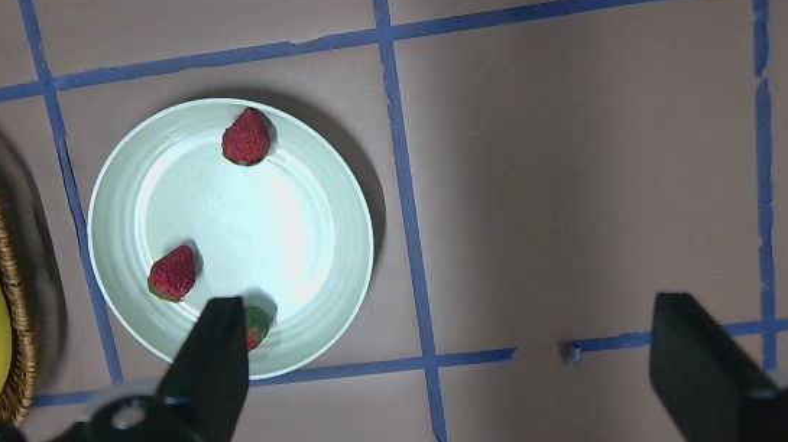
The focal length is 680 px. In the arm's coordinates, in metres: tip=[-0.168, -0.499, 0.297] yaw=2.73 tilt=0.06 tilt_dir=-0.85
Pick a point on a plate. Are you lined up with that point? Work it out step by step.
Plate: at (276, 228)
Where the gripper would land: (449, 126)
Error right in the image ≈ -0.121 m
Error up in the image ≈ -0.071 m
Image right, in the arm's axes = (cos(yaw), sin(yaw)) = (cos(2.73), sin(2.73)) = (-0.916, 0.400)
Image up, in the arm's axes = (-sin(yaw), cos(yaw)) = (-0.400, -0.916)
Move = error right · image right + error up · image up = -0.121 · (-0.916, 0.400) + (-0.071) · (-0.400, -0.916) = (0.139, 0.017) m
New position = tip + move = (-0.168, -0.499) + (0.139, 0.017) = (-0.029, -0.482) m
Length of the move = √(0.139² + 0.017²) = 0.140 m
Lined up (within 0.02 m)? 0.140 ≥ 0.02, so no
